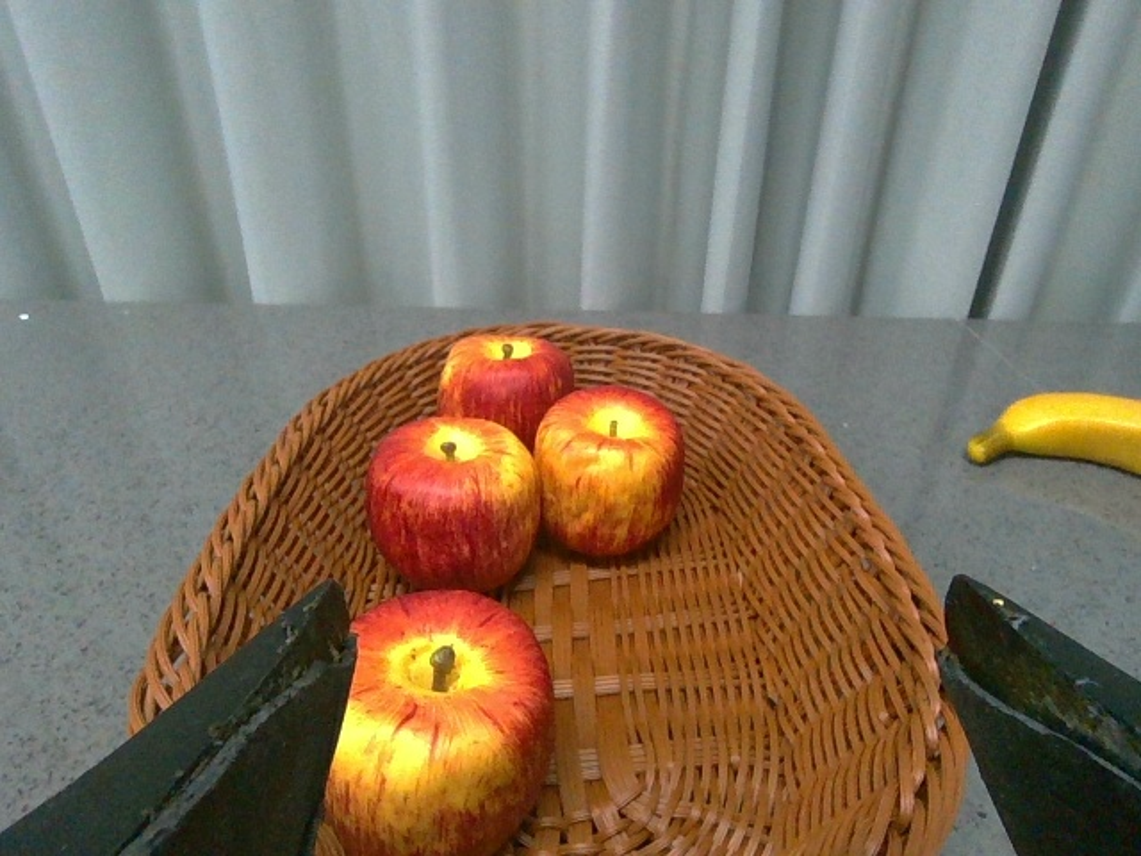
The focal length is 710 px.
Tell me the width of the glossy red-and-yellow apple near 608,441 in the real world. No need to be exact. Write numbers in words.

six centimetres

What distance is the yellow banana near 1088,427 from the camera at? No need to be exact. Write numbers in words.

forty-one centimetres

If I drew a straight line from the red apple near 450,482 to the brown wicker basket near 751,705, how long would it be? No need to be exact. Write numbers in words.

thirteen centimetres

Distance of the red apple near 450,482 from the lens? No need to be exact. Write numbers in words.

twenty-six centimetres

